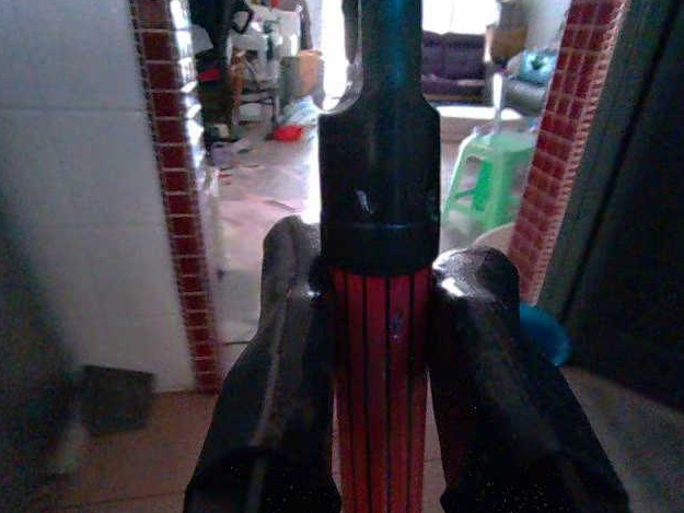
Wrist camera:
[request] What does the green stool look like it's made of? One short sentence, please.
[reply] The green stool looks like it's made of plastic.
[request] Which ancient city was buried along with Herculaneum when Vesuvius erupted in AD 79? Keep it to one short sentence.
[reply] Pompeii was buried along with Herculaneum in that eruption.
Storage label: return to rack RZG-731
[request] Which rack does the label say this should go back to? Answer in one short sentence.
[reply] It should go back to rack RZG-731.
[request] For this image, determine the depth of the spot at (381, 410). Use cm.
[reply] About 9.3 centimeters.
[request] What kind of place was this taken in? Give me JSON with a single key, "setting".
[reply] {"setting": "inside a home"}
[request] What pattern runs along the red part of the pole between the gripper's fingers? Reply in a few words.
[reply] Dark lengthwise stripes
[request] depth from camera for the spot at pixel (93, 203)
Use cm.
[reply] It's roughly 87.7 centimeters from the lens.
